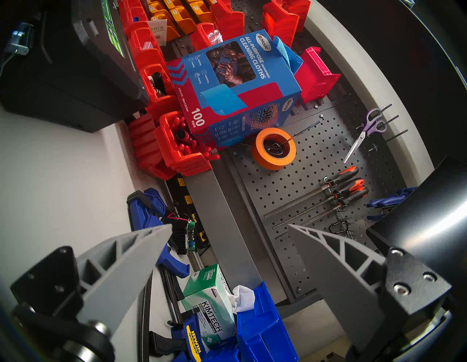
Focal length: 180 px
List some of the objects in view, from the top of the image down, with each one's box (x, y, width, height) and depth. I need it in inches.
1. red plastic bin: [262, 1, 37, 46]; 17.7 in
2. red plastic bin: [210, 1, 35, 40]; 18.1 in
3. yellow plastic bin: [190, 1, 23, 22]; 20.8 in
4. yellow plastic bin: [171, 6, 26, 29]; 21.8 in
5. yellow plastic bin: [151, 10, 29, 32]; 22.0 in
6. red plastic bin: [128, 22, 34, 36]; 15.9 in
7. red plastic bin: [190, 23, 25, 28]; 16.2 in
8. blue cleaning cloths box: [167, 30, 134, 119]; 13.4 in
9. red plastic bin: [295, 47, 46, 56]; 17.3 in
10. purple-handled scissors: [343, 103, 54, 60]; 17.2 in
11. red plastic bin: [155, 111, 57, 65]; 14.7 in
12. orange tape roll: [252, 128, 44, 42]; 17.7 in
13. green white Kimtech box: [182, 264, 54, 81]; 12.6 in
14. blue plastic bin: [237, 282, 62, 80]; 13.2 in

